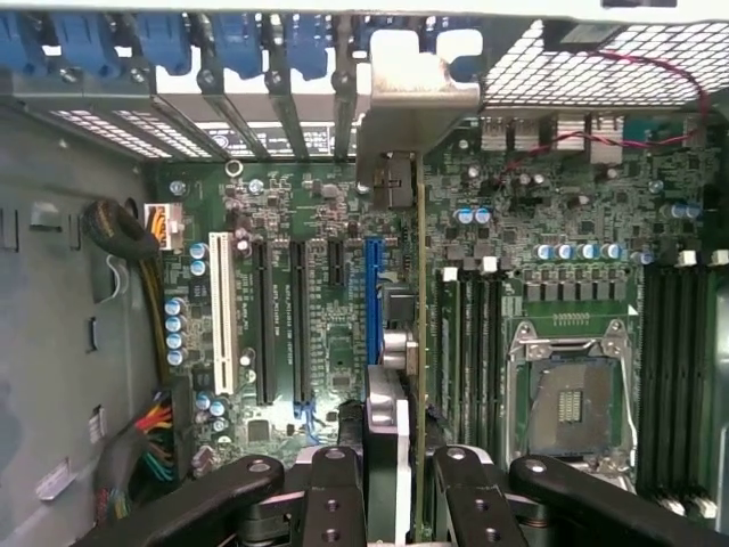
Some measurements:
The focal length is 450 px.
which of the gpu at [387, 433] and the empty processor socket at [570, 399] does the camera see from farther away empty processor socket
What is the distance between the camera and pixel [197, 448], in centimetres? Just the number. 25.0
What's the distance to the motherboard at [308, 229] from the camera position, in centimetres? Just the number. 24.7
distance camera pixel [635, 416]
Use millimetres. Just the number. 268
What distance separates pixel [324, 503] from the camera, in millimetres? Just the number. 83
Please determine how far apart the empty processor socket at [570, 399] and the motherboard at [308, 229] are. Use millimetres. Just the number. 182
